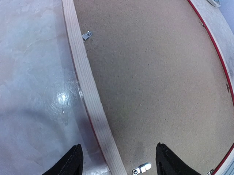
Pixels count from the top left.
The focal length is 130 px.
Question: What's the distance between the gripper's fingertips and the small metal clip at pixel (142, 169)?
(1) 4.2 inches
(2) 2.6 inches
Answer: (2)

